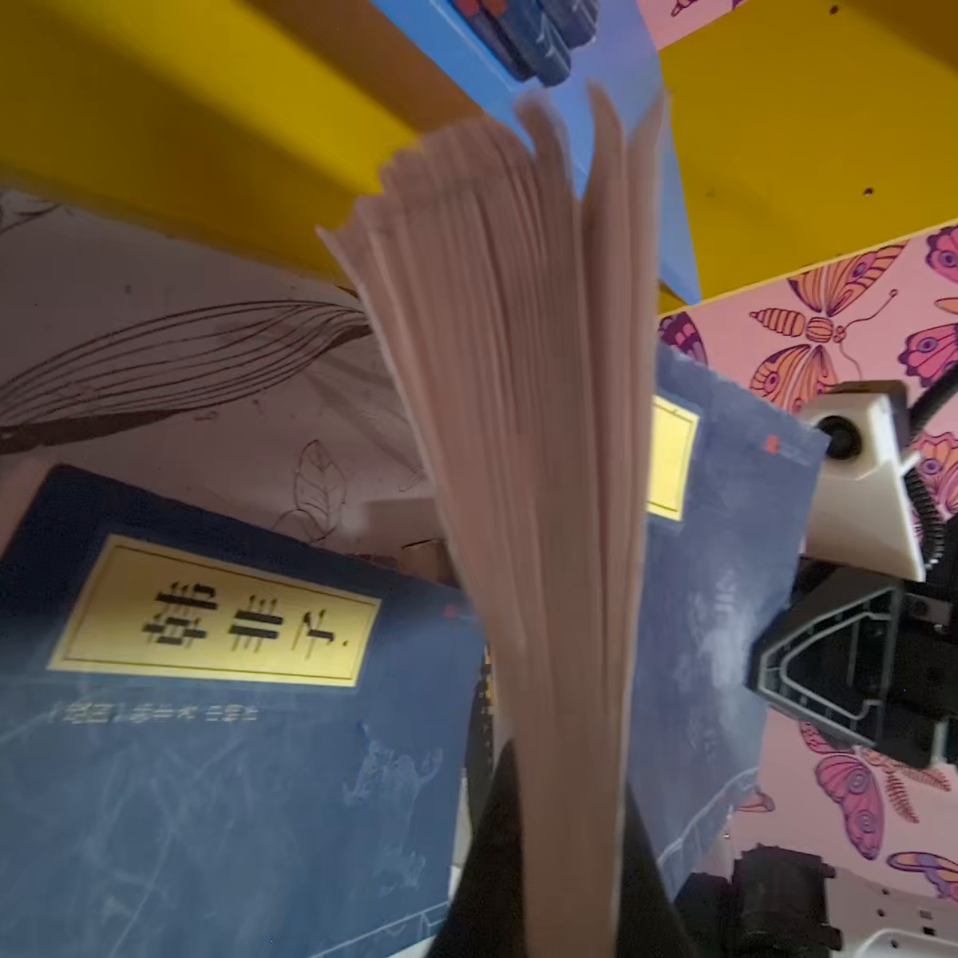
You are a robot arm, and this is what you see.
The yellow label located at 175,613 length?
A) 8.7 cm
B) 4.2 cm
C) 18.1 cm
A
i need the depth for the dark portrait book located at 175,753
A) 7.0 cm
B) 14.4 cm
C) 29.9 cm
B
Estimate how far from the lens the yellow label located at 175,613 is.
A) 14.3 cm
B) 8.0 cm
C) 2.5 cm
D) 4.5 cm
A
